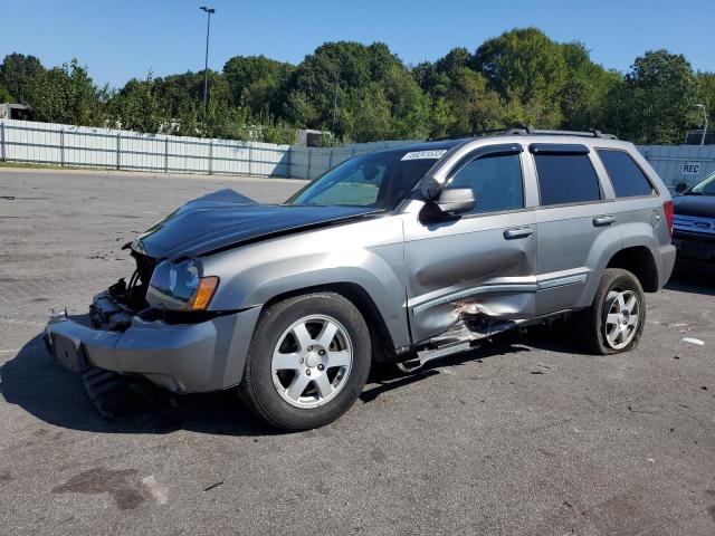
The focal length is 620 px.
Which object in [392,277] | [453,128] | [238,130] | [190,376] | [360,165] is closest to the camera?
[190,376]

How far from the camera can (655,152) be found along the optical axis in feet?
81.9

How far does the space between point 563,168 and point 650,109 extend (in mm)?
58576

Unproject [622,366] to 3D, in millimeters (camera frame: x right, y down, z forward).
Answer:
(2113, 787, 4906)

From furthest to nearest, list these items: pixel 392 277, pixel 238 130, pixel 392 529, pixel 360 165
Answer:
1. pixel 238 130
2. pixel 360 165
3. pixel 392 277
4. pixel 392 529

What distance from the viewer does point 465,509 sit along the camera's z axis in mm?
2783

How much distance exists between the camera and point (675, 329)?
618cm

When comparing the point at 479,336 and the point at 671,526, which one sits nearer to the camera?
the point at 671,526

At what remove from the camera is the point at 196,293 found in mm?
3121

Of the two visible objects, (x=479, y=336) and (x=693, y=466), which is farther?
(x=479, y=336)

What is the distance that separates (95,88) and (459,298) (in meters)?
45.7

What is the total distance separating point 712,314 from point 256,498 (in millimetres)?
6086

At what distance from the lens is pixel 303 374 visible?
3.41 m

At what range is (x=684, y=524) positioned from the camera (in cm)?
275

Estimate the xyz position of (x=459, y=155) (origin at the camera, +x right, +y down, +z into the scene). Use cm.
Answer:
(70, -76, 419)

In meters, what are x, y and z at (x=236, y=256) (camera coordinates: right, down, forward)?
(-0.63, -0.06, 3.21)

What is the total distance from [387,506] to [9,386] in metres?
2.65

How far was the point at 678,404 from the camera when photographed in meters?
4.19

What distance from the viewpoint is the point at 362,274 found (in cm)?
351

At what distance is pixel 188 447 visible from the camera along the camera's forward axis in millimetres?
3258

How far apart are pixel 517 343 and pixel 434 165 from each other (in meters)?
2.11

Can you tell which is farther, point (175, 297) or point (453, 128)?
point (453, 128)

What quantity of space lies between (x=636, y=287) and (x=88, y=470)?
4386mm
